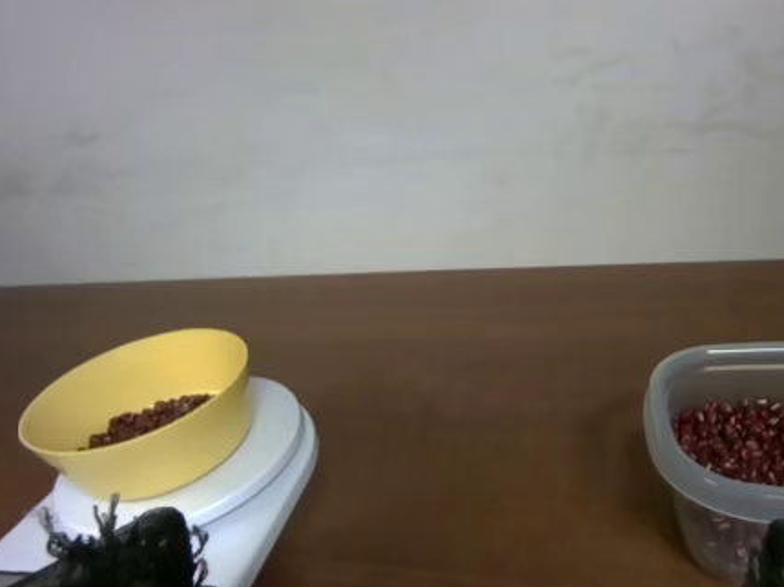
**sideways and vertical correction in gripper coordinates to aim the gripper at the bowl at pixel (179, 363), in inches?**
left 7.8 in, then down 4.3 in

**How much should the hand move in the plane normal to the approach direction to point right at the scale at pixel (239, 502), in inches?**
left 5.1 in, then down 5.8 in

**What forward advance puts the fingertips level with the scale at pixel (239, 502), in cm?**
17.7 cm

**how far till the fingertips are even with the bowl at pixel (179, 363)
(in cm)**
26.6 cm

